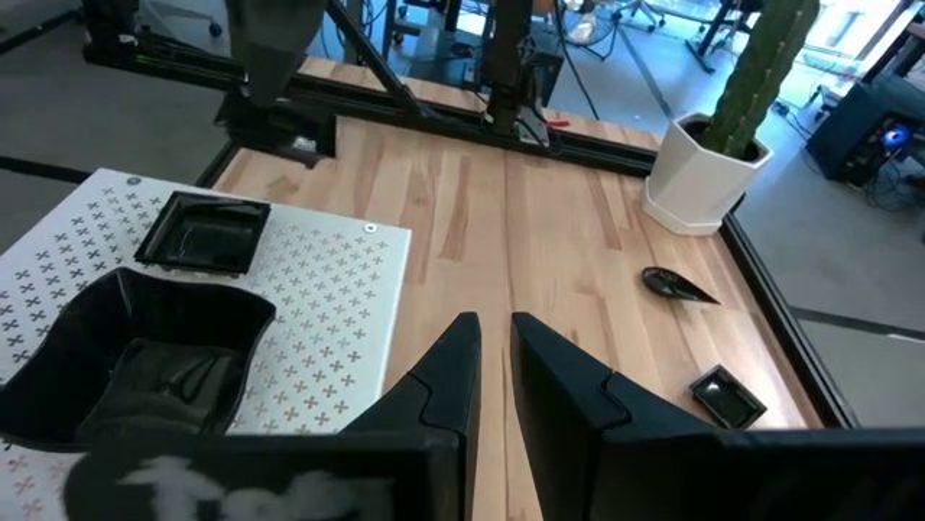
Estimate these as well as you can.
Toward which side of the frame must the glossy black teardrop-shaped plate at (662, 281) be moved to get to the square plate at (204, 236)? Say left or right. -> left
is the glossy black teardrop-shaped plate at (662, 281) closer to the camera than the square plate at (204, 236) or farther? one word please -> farther
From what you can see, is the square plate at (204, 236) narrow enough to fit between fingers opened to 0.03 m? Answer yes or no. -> no
